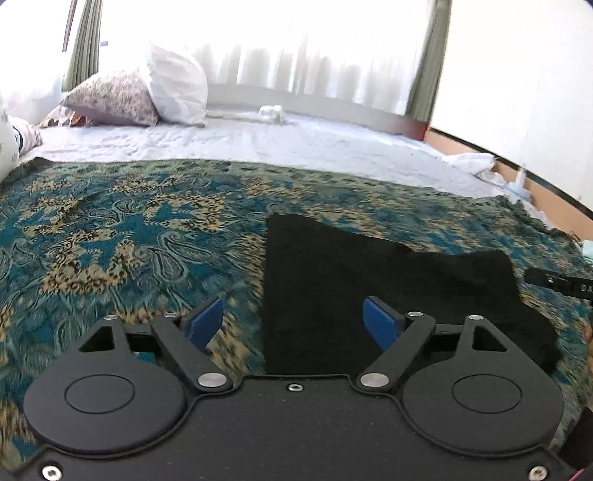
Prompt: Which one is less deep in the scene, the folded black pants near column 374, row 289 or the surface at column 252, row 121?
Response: folded black pants near column 374, row 289

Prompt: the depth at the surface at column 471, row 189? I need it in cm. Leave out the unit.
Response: 79.6

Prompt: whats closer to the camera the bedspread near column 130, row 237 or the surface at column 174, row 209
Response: bedspread near column 130, row 237

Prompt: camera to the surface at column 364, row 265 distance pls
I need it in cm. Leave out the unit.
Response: 29.4

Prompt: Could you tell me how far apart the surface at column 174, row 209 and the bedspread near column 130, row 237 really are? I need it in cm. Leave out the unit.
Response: 8.6

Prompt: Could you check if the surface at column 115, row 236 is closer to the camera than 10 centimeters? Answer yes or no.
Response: No.

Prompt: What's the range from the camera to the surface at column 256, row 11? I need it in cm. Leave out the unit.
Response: 118.6

